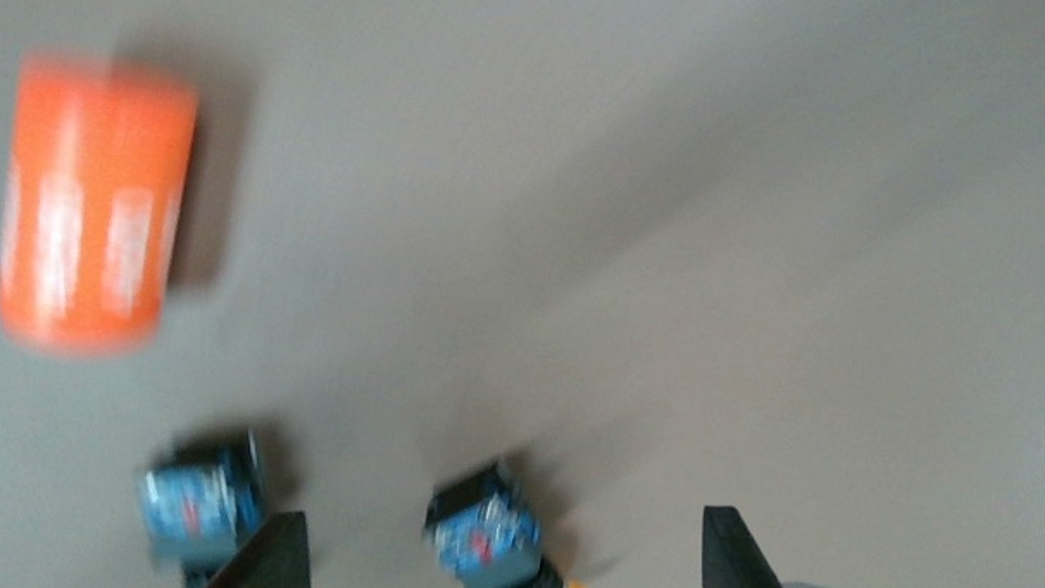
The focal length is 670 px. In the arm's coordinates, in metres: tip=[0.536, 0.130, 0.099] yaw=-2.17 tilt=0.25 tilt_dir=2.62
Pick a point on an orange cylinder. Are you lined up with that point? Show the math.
Orange cylinder: pixel (104, 133)
Where the gripper would land: (519, 342)
Error right in the image ≈ -0.118 m
Error up in the image ≈ 0.089 m
Image right, in the arm's axes = (cos(yaw), sin(yaw)) = (cos(-2.17), sin(-2.17)) = (-0.564, -0.826)
Image up, in the arm's axes = (-sin(yaw), cos(yaw)) = (0.826, -0.564)
Move = error right * image right + error up * image up = -0.118 * (-0.564, -0.826) + 0.089 * (0.826, -0.564) = (0.140, 0.047) m
New position = tip + move = (0.536, 0.130) + (0.140, 0.047) = (0.676, 0.177) m
Length of the move = sqrt(0.140^2 + 0.047^2) = 0.148 m
Lined up (within 0.02 m)? 0.148 >= 0.02, so no
